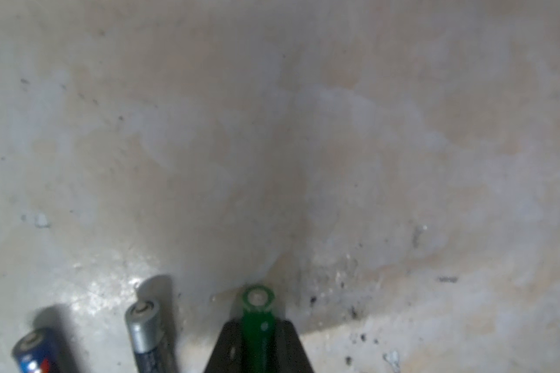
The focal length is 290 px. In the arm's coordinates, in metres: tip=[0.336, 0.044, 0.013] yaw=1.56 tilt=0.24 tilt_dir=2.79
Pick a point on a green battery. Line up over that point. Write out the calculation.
Green battery: at (256, 307)
Spot straight below the gripper: (259, 342)
Offset right in the image ≈ -0.002 m
Offset up in the image ≈ 0.017 m
Image right, in the arm's axes = (cos(yaw), sin(yaw)) = (cos(1.56), sin(1.56)) = (0.011, 1.000)
Image up, in the arm's axes = (-sin(yaw), cos(yaw)) = (-1.000, 0.011)
Move = offset right * image right + offset up * image up = -0.002 * (0.011, 1.000) + 0.017 * (-1.000, 0.011) = (-0.017, -0.002) m
Target = tip + move = (0.336, 0.044) + (-0.017, -0.002) = (0.319, 0.042) m
Length of the move = sqrt((-0.017)^2 + (-0.002)^2) = 0.017 m
Already lined up (within 0.02 m)? 0.017 < 0.02, so yes
